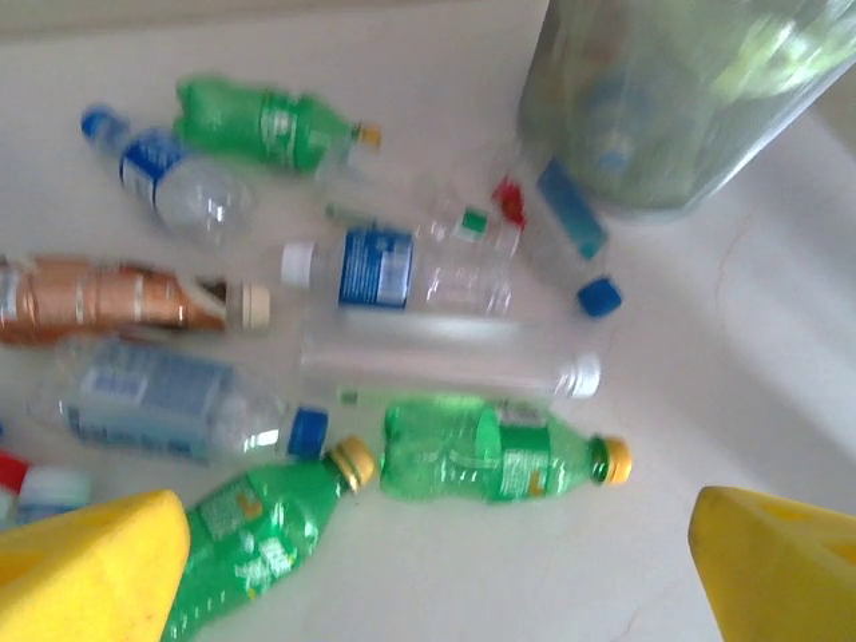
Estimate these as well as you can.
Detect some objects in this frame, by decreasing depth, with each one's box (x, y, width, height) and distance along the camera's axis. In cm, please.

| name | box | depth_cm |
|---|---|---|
| clear plastic bottle | [484, 144, 138, 174] | 46.5 |
| green plastic bottle | [174, 75, 206, 98] | 40.3 |
| clear plastic bottle | [316, 146, 204, 113] | 39.2 |
| transparent plastic bin | [518, 0, 338, 218] | 37.7 |
| clear plastic bottle | [82, 106, 172, 141] | 35.9 |
| clear plastic bottle | [281, 227, 230, 89] | 35.2 |
| clear plastic bottle | [301, 306, 300, 101] | 32.4 |
| green plastic bottle | [381, 396, 250, 106] | 31.1 |
| brown plastic bottle | [0, 255, 270, 90] | 30.6 |
| clear plastic bottle | [28, 338, 300, 125] | 28.9 |
| green plastic bottle | [162, 437, 215, 205] | 26.8 |

